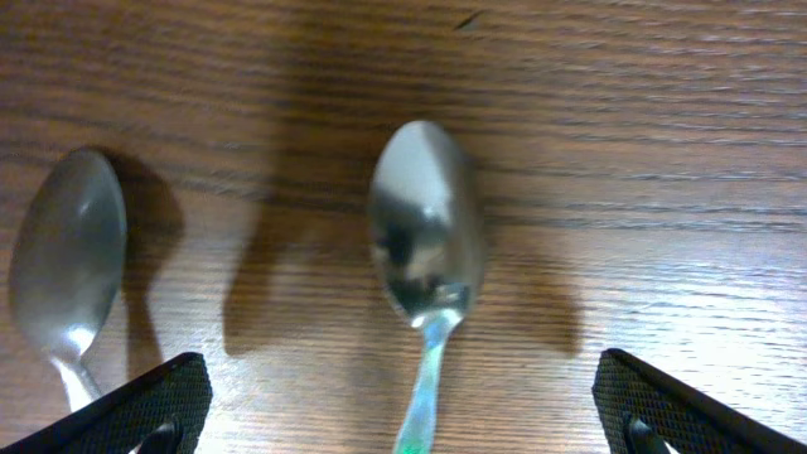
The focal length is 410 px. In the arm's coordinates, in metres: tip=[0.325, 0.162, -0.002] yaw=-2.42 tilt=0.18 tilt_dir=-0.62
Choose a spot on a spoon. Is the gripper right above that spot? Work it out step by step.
Spoon: pixel (71, 241)
Spot straight below the gripper: (403, 352)
Gap right in the image ≈ -0.069 m
Gap up in the image ≈ 0.032 m
Image right, in the arm's axes = (cos(yaw), sin(yaw)) = (cos(-2.42), sin(-2.42)) = (-0.751, -0.661)
Image up, in the arm's axes = (-sin(yaw), cos(yaw)) = (0.661, -0.751)
Move = gap right × image right + gap up × image up = -0.069 × (-0.751, -0.661) + 0.032 × (0.661, -0.751) = (0.073, 0.022) m
Goal = tip + move = (0.325, 0.162) + (0.073, 0.022) = (0.398, 0.184) m
Length of the move = √(0.073² + 0.022²) = 0.076 m
Lined up (within 0.02 m)? 0.076 ≥ 0.02, so no
